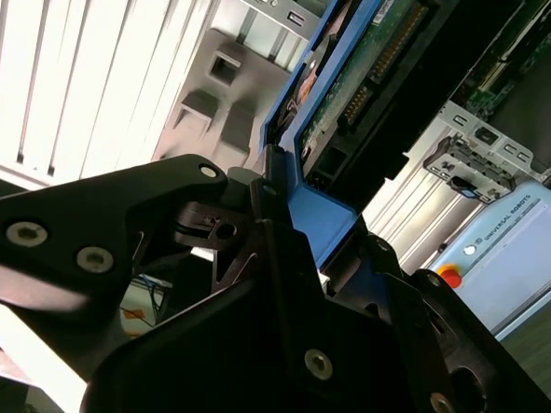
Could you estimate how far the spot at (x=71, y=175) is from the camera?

Somewhere near 506 mm.

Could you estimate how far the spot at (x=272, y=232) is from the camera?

Somewhere near 94 mm.

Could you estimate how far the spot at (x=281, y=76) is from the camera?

Somewhere near 428 mm.

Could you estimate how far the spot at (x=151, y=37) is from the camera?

Somewhere near 416 mm.

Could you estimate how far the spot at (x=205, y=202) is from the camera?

Somewhere near 104 mm.

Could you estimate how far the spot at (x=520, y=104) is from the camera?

Somewhere near 402 mm.

